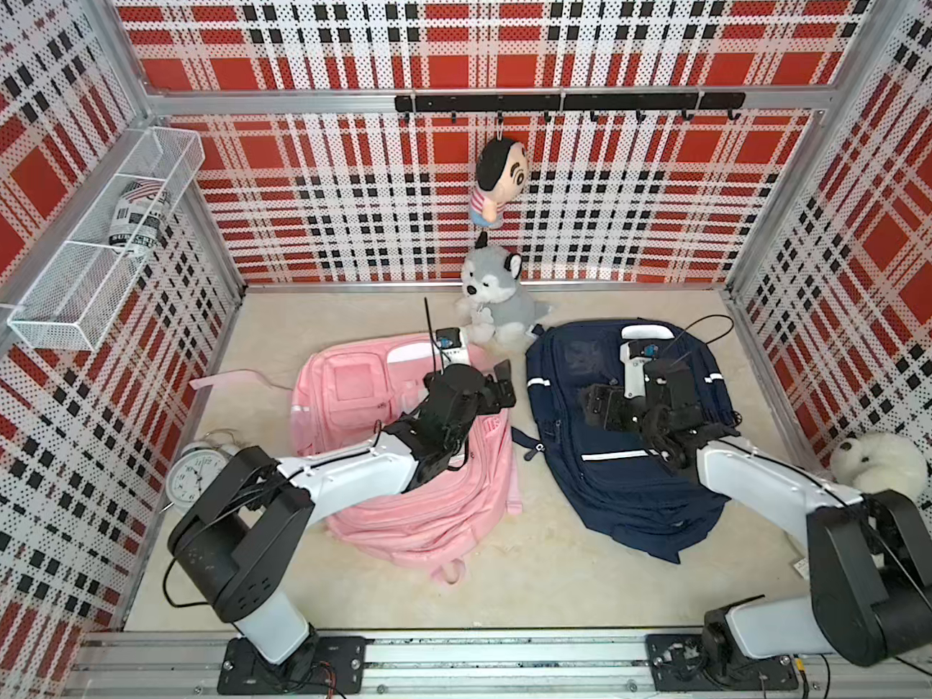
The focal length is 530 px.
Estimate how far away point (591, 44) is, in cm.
86.6
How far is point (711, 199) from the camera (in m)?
1.11
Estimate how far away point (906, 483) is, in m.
0.73
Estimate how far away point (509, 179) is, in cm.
92.8
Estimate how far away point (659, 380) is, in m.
0.70
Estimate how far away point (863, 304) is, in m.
0.89
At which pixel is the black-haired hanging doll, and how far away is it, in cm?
(503, 162), 92.0 cm
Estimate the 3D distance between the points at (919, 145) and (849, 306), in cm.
26.9
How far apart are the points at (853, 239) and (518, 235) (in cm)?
62.7
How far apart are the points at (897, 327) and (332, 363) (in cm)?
94.4
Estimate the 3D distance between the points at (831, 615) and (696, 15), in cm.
83.7
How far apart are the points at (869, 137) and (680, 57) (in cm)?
33.9
